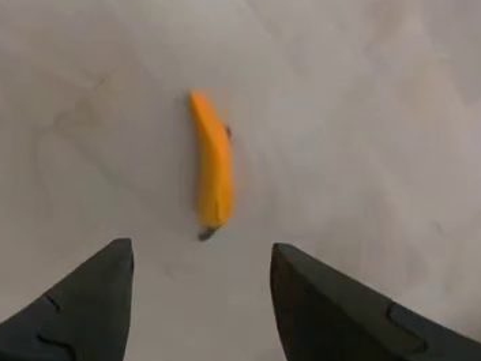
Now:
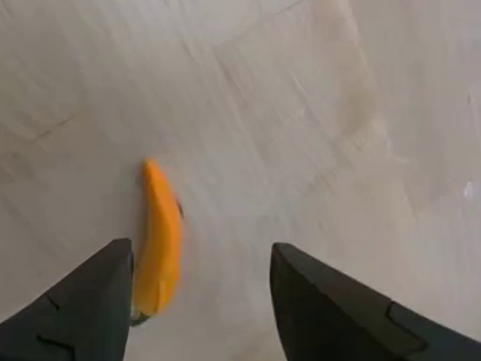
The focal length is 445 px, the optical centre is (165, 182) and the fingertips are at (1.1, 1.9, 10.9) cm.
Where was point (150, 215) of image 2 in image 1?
[200, 140]
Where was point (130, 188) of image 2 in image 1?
[180, 118]
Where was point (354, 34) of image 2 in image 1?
out of view
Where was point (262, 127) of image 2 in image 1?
[293, 44]
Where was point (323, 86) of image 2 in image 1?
out of view
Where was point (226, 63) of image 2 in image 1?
out of view
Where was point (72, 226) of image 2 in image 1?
[137, 158]
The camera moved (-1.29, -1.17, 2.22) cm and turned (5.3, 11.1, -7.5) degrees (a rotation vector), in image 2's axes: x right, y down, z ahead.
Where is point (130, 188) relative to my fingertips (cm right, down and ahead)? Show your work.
Same point in image 1: (180, 118)
Lens distortion: small
Without the rotation = (180, 118) rotated by (-5.3, -11.1, 7.5) degrees = (99, 156)
Disparity in y = 156 - 188 = -32 px
Pixels from centre = 156 - 182 = -26 px
Depth = (focal length × move down - pixels from centre × move ahead) / disparity = (445 × (-1.17) - (-26) × 2.22) / (-32) = (-520.65 - (-57.72)) / (-32) = -462.93 / (-32) = 14.5 cm
Right of the camera = (x - centre x) × depth / focal length = (130 - 165) × 14.5 / 445 = -1.1 cm
Down from the camera = (y - centre y) × depth / focal length = (188 - 182) × 14.5 / 445 = 0.2 cm
From the fingertips = (right, down, depth) - fingertips = (-1.1, 0.2, 14.5) - (1.1, 1.9, 10.9) = (-2.2, -1.7, 3.6) cm
Is that point where the fingertips would close? no
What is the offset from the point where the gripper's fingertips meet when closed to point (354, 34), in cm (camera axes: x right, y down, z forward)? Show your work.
Same point in image 1: out of view, so can't triangulate
Depth by eye ≈ 14.5 cm
Right of the camera = (x - centre x) × depth / focal length = (354 - 165) × 14.5 / 445 = 6.2 cm
Down from the camera = (y - centre y) × depth / focal length = (34 - 182) × 14.5 / 445 = -4.8 cm
From the fingertips = (right, down, depth) - fingertips = (6.2, -4.8, 14.5) - (1.1, 1.9, 10.9) = (5.1, -6.7, 3.6) cm
Is that point where the fingertips would close? no
